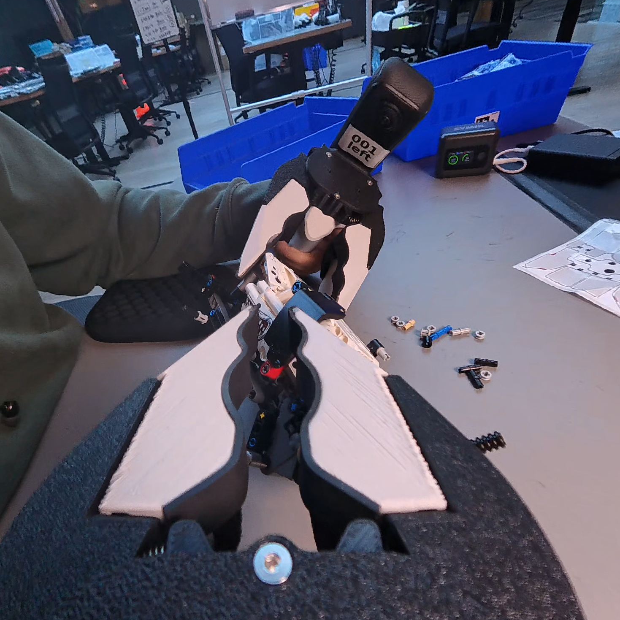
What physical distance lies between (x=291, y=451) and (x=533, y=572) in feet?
0.42

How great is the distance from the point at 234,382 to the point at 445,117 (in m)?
0.65

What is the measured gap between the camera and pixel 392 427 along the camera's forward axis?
8.0 cm

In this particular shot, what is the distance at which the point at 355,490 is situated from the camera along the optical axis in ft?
0.21

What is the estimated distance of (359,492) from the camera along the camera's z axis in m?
0.06

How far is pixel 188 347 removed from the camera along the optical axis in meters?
0.35

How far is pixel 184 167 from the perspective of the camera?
0.59m

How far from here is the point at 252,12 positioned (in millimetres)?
2108

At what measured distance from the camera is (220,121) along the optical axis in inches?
168.14

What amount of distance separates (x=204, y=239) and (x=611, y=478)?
0.41 metres

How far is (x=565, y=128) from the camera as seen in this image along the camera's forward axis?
646mm

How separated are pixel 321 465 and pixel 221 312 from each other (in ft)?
0.68

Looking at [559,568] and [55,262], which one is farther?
[55,262]

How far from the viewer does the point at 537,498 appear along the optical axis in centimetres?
20.4

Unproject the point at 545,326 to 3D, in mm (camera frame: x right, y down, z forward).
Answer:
(196, 17, 308)

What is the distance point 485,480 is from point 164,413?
7.2 centimetres

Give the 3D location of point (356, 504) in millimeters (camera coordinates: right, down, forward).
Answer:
(9, 38, 63)

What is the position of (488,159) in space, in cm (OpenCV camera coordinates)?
(24.9, -20.8, 53.8)

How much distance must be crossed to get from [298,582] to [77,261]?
46.1cm
